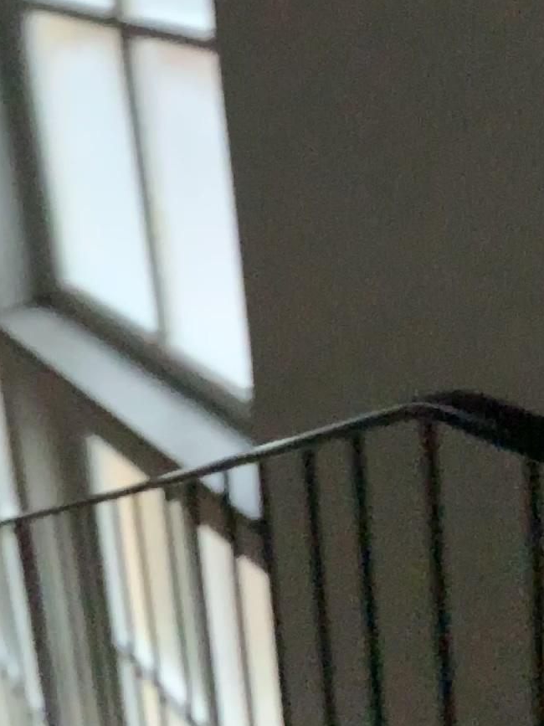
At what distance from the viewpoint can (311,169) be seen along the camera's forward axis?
2.15m

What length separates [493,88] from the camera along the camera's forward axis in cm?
171

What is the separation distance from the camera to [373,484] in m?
2.17

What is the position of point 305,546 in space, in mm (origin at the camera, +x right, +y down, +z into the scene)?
(61, 334, 2510)

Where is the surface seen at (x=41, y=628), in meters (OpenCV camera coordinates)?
(-0.61, 0.70, 3.68)

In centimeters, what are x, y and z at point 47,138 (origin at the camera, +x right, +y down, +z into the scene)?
(-63, -63, 378)

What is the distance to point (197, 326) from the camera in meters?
3.21

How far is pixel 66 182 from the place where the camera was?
374cm

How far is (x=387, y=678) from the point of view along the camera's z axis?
229 centimetres

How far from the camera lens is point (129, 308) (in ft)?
11.6

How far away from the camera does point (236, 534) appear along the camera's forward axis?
8.69 ft

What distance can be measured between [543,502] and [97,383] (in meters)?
1.85

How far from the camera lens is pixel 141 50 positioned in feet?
10.1
